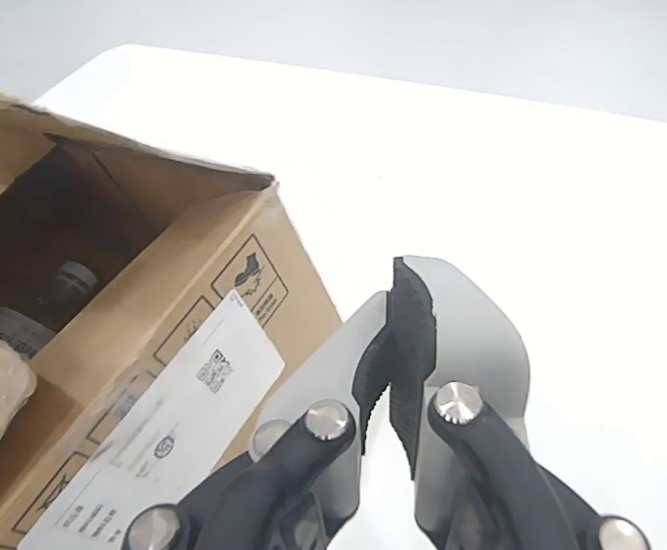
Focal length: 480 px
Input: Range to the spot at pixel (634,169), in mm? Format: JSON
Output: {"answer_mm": 387}
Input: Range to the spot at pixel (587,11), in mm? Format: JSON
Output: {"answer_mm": 1681}
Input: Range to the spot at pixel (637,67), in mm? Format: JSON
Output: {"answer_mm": 1415}
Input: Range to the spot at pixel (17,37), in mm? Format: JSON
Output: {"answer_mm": 2960}
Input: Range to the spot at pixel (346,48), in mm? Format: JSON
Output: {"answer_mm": 1914}
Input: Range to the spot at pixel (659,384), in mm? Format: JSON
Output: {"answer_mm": 275}
